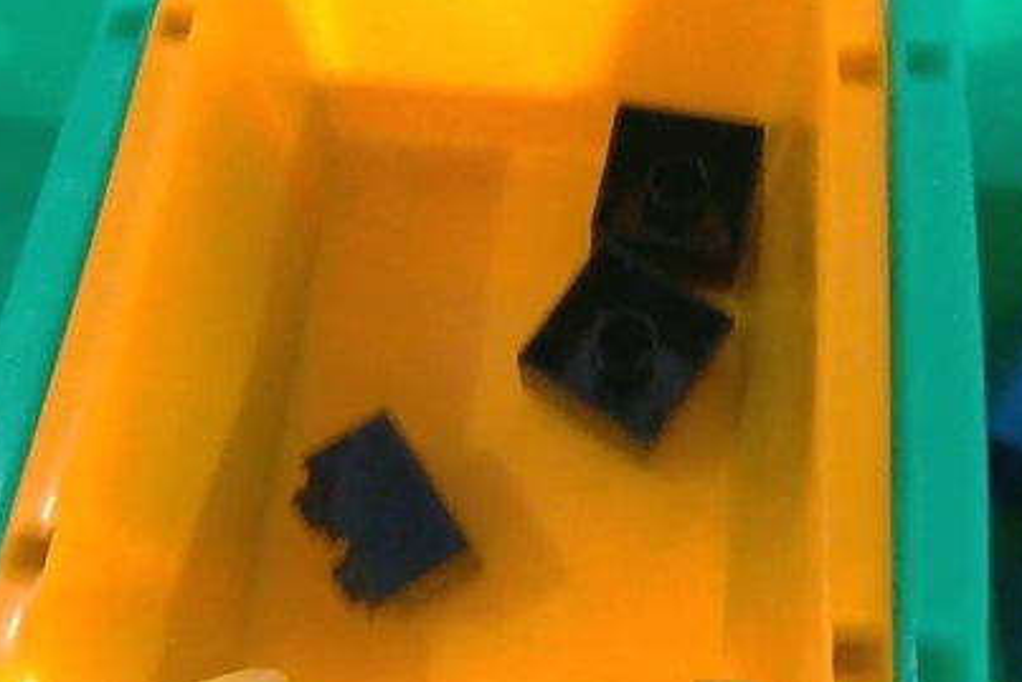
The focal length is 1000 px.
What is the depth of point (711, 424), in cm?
21.3
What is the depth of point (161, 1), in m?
0.170
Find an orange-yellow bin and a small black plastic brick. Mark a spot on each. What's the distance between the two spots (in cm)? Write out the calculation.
Orange-yellow bin: pixel (394, 62), depth ≈ 21.0 cm
Small black plastic brick: pixel (675, 201), depth ≈ 20.8 cm
Offset across the image ≈ 6.6 cm
Depth offset = 21.0 − 20.8 = 0.2 cm
Total distance = √(offset across the image² + depth offset²) = √(6.6² + 0.2²) = 6.6 cm
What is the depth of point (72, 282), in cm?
15.5
